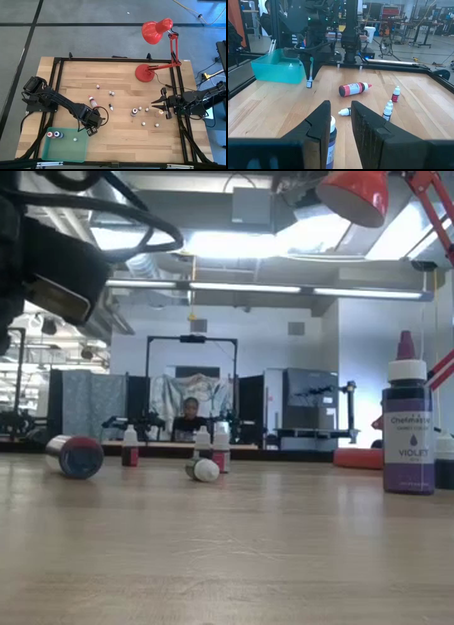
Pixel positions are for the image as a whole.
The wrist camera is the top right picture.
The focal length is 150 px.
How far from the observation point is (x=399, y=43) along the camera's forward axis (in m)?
4.26

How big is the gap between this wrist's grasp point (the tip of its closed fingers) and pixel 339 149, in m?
0.21

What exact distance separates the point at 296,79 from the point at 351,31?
32.5 cm

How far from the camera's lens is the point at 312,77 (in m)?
0.50

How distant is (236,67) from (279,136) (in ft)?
10.10

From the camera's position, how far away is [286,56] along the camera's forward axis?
1.416 ft

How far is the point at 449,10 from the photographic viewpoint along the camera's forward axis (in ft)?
12.96

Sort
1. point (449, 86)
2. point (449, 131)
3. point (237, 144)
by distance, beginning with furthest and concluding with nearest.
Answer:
1. point (449, 86)
2. point (449, 131)
3. point (237, 144)

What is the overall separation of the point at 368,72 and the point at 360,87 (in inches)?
9.23

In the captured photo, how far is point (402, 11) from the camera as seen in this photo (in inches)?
155.79

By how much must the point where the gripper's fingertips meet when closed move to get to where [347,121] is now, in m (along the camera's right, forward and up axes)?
(0.015, 0.263, -0.072)

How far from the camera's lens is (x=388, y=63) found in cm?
79.4

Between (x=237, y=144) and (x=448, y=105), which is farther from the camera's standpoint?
(x=448, y=105)

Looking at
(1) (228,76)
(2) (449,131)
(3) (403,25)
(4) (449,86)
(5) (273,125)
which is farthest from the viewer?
(3) (403,25)

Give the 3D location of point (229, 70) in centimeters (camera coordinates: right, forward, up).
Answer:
(-198.2, 254.2, 24.7)

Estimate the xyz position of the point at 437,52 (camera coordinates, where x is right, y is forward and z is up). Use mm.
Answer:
(2405, 4053, 822)

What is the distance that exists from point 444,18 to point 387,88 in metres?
4.51

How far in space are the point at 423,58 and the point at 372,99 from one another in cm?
377.3

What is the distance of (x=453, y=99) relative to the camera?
0.54m

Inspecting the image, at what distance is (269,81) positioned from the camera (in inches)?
20.81

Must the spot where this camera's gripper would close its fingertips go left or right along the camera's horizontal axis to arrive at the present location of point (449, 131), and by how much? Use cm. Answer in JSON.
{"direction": "right", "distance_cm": 25.1}

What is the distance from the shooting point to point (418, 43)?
4240 mm

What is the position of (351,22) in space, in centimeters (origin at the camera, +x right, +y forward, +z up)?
(4.3, 65.2, 26.2)

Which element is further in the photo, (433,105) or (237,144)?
(433,105)

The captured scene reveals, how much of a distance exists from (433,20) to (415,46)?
721 millimetres

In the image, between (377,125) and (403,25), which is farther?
(403,25)

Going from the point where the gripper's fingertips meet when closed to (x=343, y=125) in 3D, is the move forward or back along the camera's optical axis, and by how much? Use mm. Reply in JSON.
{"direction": "forward", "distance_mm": 249}
